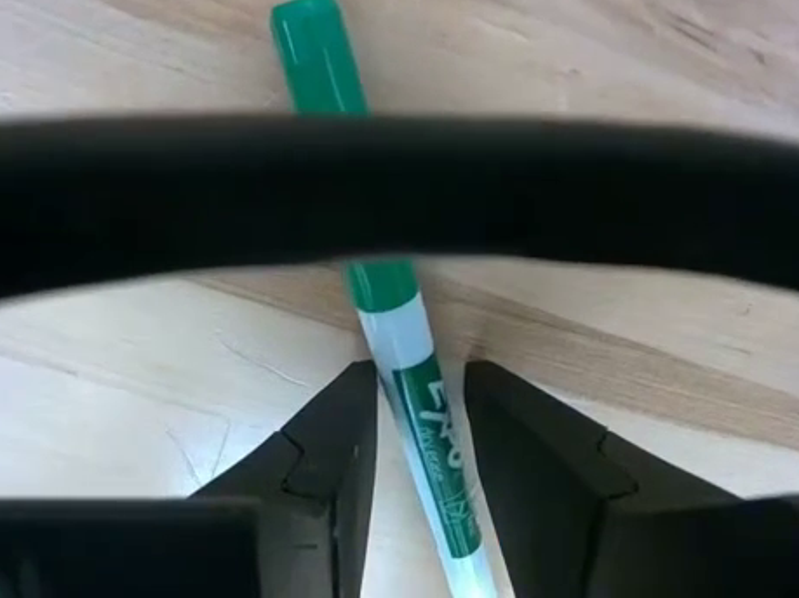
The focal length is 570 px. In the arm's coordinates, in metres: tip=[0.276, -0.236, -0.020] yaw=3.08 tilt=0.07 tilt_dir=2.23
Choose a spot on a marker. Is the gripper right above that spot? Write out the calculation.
Marker: at (307, 18)
Spot straight below the gripper: (430, 388)
Offset right in the picture ≈ -0.020 m
Offset up in the picture ≈ 0.065 m
Picture right, in the arm's axes = (cos(yaw), sin(yaw)) = (cos(3.08), sin(3.08)) = (-0.998, 0.062)
Picture up, in the arm's axes = (-sin(yaw), cos(yaw)) = (-0.062, -0.998)
Move = offset right · picture right + offset up · picture up = -0.020 · (-0.998, 0.062) + 0.065 · (-0.062, -0.998) = (0.016, -0.066) m
Goal = tip + move = (0.276, -0.236) + (0.016, -0.066) = (0.292, -0.302) m
Distance to move = √(0.016² + (-0.066)²) = 0.068 m
Lined up (within 0.02 m)? 0.068 ≥ 0.02, so no
